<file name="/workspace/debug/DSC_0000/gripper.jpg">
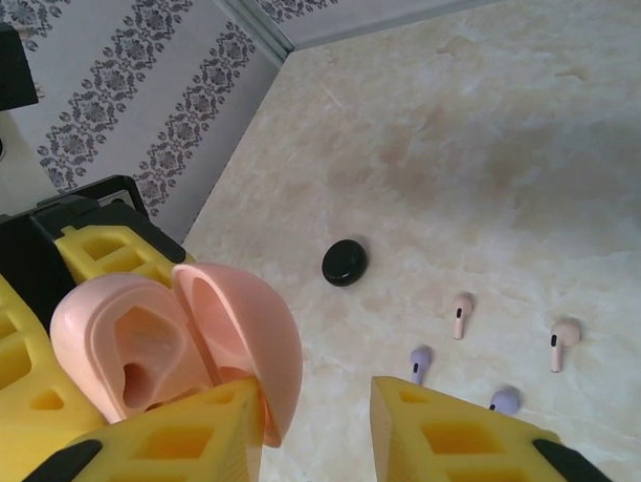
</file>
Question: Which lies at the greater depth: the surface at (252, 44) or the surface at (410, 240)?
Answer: surface at (252, 44)

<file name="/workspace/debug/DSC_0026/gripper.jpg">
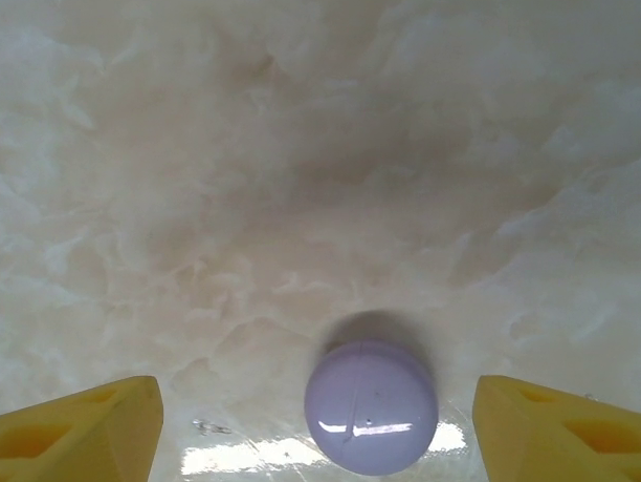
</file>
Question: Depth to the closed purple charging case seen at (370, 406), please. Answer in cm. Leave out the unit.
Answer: 14.2

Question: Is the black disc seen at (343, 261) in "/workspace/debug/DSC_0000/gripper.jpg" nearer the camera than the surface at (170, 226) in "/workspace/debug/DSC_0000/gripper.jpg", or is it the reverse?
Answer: black disc seen at (343, 261) in "/workspace/debug/DSC_0000/gripper.jpg"

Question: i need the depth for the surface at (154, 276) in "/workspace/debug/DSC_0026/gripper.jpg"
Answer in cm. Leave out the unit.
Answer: 17.9

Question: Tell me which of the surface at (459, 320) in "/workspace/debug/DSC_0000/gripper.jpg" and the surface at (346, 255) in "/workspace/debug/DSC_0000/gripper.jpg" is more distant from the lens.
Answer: surface at (346, 255) in "/workspace/debug/DSC_0000/gripper.jpg"

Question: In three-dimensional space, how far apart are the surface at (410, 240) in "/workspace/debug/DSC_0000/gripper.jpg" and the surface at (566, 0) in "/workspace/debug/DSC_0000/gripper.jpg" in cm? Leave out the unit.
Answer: 28.0

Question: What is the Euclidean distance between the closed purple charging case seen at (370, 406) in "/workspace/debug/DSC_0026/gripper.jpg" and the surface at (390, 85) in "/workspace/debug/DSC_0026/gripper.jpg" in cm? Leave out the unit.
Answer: 11.8

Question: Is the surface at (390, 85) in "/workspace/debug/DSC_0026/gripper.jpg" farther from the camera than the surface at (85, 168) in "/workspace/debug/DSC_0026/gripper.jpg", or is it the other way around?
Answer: surface at (85, 168) in "/workspace/debug/DSC_0026/gripper.jpg"

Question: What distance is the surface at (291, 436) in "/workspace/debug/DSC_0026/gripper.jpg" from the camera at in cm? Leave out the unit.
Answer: 17.2

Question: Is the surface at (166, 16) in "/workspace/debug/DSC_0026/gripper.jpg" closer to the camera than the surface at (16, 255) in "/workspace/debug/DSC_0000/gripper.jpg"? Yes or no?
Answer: no

